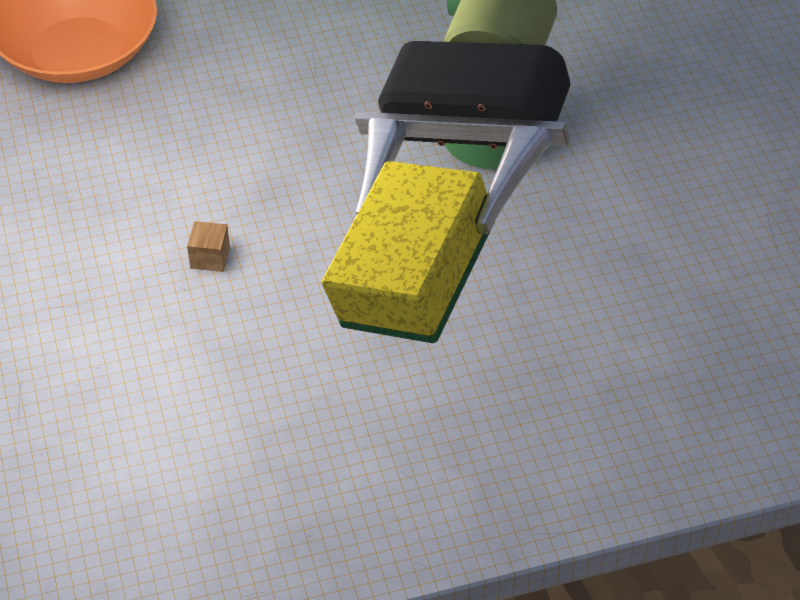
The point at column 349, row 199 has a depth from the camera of 1.4 meters.
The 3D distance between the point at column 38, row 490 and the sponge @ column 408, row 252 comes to 0.4 meters.
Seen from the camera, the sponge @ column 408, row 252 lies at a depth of 1.0 meters.
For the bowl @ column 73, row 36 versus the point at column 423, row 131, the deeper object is the bowl @ column 73, row 36.
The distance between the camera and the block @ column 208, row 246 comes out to 1.3 meters.
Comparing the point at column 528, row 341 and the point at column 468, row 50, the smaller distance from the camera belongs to the point at column 468, row 50.
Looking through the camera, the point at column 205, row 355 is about 1.3 meters away.
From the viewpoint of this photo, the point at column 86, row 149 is 1.4 meters away.
